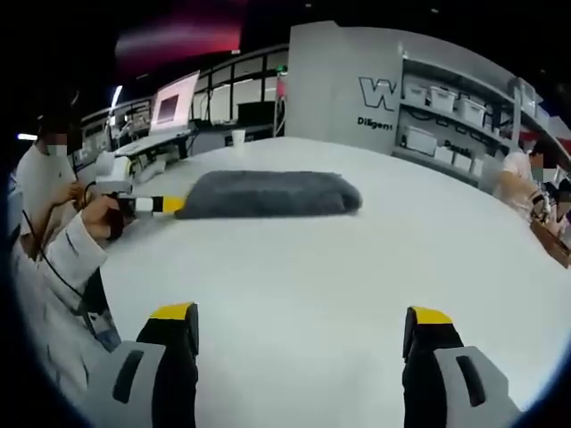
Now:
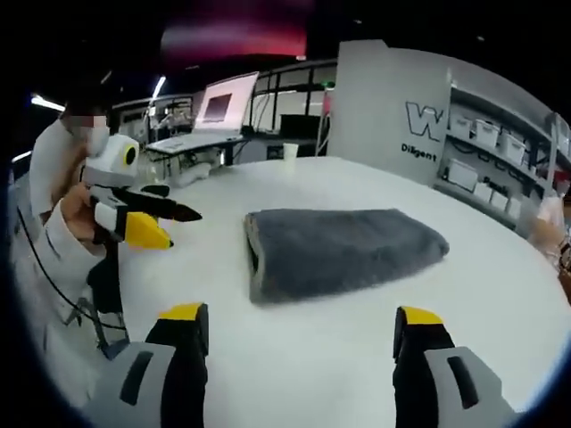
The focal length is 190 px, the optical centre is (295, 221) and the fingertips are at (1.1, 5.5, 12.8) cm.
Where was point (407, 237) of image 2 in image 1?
[311, 187]
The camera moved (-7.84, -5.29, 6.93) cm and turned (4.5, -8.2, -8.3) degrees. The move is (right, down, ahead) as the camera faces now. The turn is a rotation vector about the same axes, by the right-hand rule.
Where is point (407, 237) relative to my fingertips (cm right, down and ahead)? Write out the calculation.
Match in image 1: (311, 187)
Lens distortion: too large to triangulate
Depth ~ 29.7 cm
Right of the camera ~ 20.0 cm
Down from the camera ~ 2.8 cm
From the fingertips = (right, down, depth) - fingertips = (20.0, 2.8, 29.7) - (1.1, 5.5, 12.8) = (18.9, -2.7, 16.9) cm
Would the fingertips close on that exact spot? no
